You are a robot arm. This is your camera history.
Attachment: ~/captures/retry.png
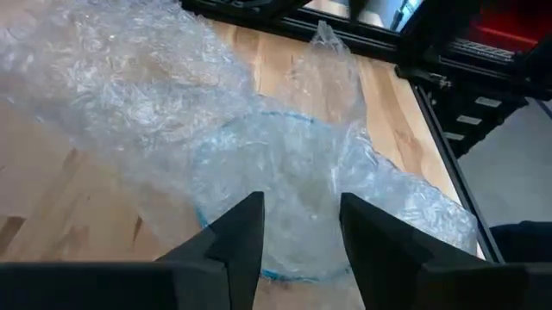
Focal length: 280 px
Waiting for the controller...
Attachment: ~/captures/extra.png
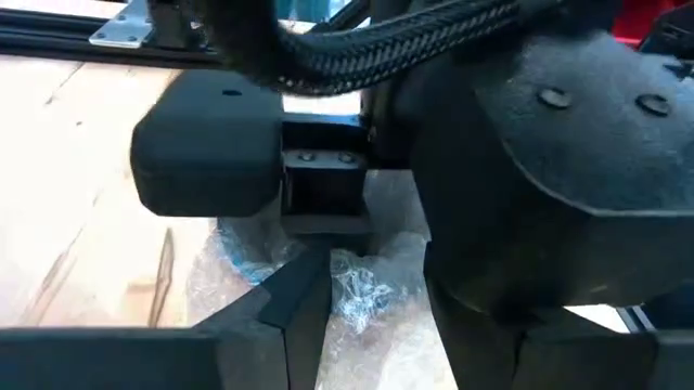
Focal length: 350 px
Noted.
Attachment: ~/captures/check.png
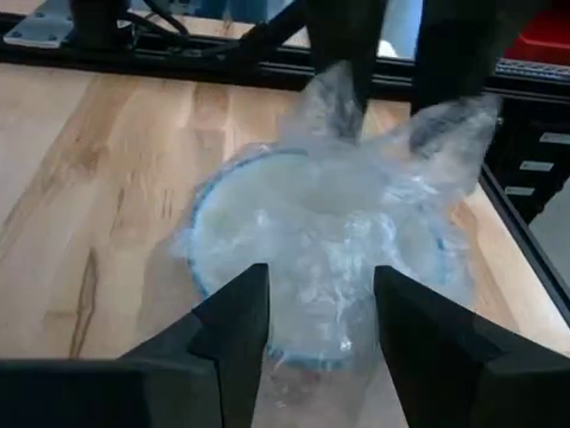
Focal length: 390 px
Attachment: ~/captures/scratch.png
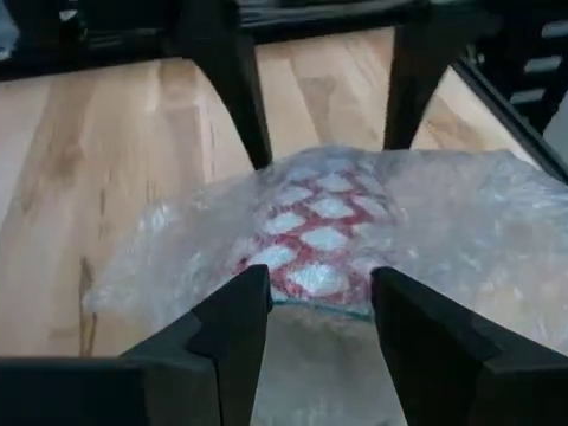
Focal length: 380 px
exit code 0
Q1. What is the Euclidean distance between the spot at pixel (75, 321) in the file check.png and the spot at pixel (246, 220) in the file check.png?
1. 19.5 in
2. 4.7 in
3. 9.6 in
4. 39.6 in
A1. 2. 4.7 in

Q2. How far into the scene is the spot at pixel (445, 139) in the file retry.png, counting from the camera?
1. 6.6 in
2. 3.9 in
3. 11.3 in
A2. 3. 11.3 in

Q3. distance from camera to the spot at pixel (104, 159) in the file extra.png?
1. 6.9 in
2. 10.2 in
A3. 2. 10.2 in

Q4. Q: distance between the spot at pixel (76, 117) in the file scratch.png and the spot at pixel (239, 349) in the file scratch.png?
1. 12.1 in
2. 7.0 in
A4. 1. 12.1 in

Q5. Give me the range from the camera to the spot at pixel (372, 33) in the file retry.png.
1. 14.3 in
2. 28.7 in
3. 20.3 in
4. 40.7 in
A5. 1. 14.3 in

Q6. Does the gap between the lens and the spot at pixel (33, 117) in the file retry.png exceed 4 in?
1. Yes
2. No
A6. 1. Yes

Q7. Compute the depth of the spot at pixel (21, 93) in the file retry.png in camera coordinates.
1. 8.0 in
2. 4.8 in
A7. 1. 8.0 in

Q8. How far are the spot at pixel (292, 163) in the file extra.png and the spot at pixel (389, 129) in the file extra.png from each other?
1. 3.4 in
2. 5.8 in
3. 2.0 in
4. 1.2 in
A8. 4. 1.2 in

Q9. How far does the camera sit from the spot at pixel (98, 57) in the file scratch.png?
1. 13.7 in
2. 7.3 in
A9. 1. 13.7 in

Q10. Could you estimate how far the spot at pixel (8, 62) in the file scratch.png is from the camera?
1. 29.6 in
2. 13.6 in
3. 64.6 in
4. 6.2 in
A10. 2. 13.6 in

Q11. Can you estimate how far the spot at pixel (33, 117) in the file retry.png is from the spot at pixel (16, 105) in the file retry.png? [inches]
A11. 0.6 in.

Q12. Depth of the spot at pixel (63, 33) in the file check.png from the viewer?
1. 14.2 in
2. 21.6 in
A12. 1. 14.2 in

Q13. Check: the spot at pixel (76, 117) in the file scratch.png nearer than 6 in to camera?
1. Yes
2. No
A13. 2. No

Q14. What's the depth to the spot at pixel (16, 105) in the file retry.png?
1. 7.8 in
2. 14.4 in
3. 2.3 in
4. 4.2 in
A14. 1. 7.8 in

